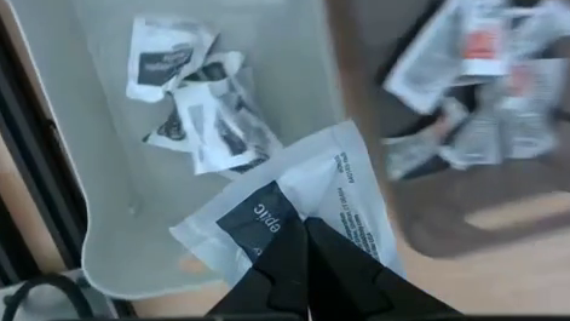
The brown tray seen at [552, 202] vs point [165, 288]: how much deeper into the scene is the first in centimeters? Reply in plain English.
6.6 centimetres behind.
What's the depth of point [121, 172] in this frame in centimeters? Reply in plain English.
About 24.8 centimetres from the camera.
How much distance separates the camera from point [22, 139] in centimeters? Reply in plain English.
23.3 centimetres.
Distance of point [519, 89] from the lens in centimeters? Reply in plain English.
Close to 23.1 centimetres.
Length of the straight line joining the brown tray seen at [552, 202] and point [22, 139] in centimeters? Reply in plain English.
About 35.0 centimetres, straight-line.
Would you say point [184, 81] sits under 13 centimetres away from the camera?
No
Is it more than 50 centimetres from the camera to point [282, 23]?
No
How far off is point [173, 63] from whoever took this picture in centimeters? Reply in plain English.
Roughly 22.2 centimetres.
